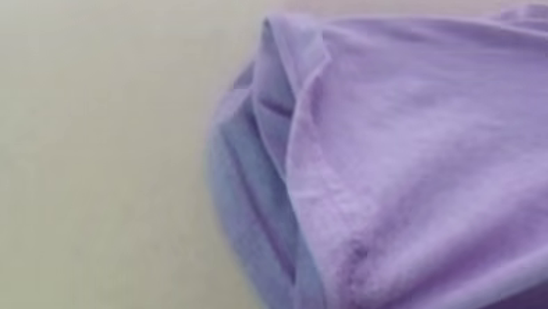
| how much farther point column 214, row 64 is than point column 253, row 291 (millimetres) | 52 |
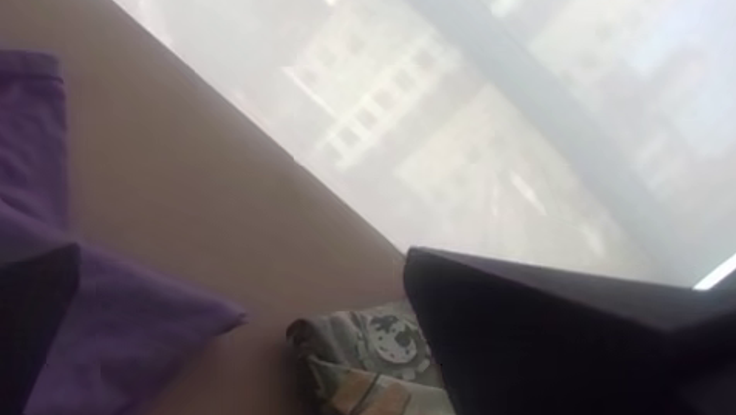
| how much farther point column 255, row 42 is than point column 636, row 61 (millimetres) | 99 |
